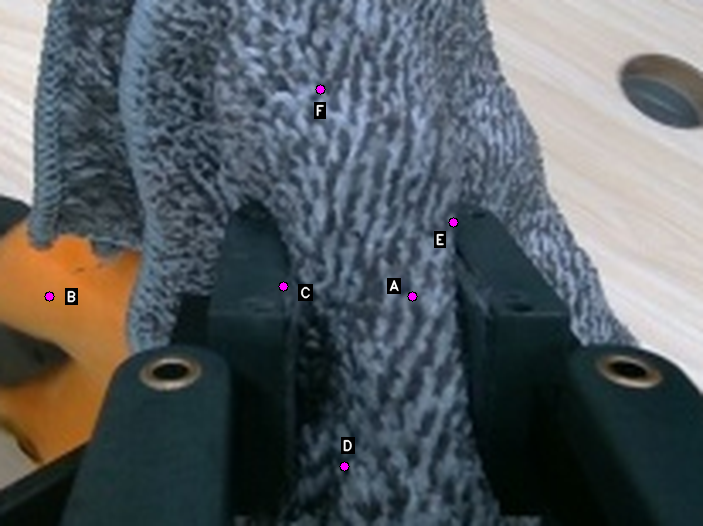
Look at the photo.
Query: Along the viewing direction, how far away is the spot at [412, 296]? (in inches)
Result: roughly 2.9 inches
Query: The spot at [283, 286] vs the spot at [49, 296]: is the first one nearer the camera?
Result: yes
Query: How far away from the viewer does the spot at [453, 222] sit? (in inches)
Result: roughly 3.1 inches
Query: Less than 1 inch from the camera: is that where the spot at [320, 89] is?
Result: no
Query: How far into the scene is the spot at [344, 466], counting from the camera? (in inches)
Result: roughly 2.9 inches
